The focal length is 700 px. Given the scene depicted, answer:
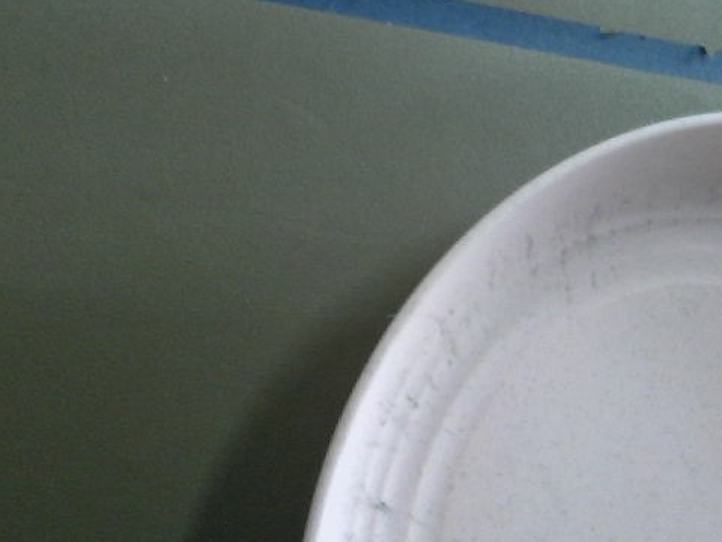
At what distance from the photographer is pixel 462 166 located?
182 millimetres

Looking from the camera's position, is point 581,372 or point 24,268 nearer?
point 24,268

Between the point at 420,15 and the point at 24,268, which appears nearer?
the point at 24,268

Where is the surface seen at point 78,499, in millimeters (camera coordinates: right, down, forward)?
(-65, 52, 160)

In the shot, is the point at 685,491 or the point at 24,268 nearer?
the point at 24,268

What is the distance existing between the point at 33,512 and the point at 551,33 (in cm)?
17.5

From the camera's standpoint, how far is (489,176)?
0.184 meters

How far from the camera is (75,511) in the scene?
0.523 ft

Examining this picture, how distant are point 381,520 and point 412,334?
4.3 centimetres

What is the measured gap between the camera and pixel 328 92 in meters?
0.174

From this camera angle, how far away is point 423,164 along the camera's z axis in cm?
18.0

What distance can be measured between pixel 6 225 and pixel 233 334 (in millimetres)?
58

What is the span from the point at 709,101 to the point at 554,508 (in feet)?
0.392

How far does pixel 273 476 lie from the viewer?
0.170m

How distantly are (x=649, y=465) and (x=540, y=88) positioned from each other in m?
0.102

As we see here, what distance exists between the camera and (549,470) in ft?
0.588

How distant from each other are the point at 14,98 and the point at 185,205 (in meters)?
0.046

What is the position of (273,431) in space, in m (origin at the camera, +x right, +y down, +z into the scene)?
(-0.021, 0.039, 0.170)

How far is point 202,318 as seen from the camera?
16.7cm

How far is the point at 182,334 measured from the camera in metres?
0.165

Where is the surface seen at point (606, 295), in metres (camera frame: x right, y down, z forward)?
(0.063, 0.006, 0.185)
